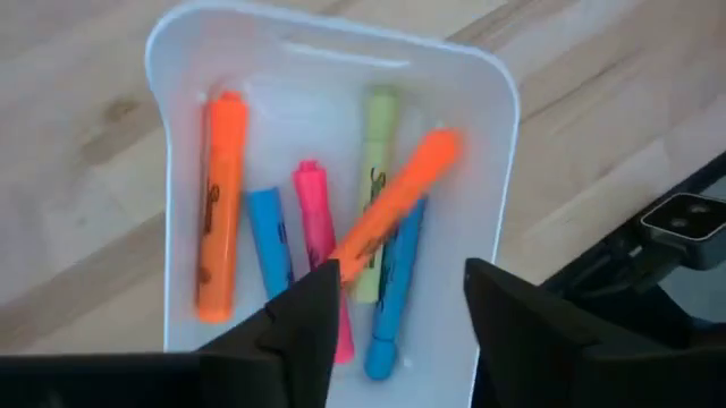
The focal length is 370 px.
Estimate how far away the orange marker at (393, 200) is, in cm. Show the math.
Actual size ≈ 1.8 cm
Edge pixels: (383, 191), (407, 212)
Apparent size = √((407 - 383)² + (212 - 191)²) = 32 px
Depth = focal length × actual size / apparent size = 370 × 1.8 / 32 = 20.8 cm
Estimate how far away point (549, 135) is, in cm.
26.1
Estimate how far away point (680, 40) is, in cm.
27.6
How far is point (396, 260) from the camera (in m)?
0.221
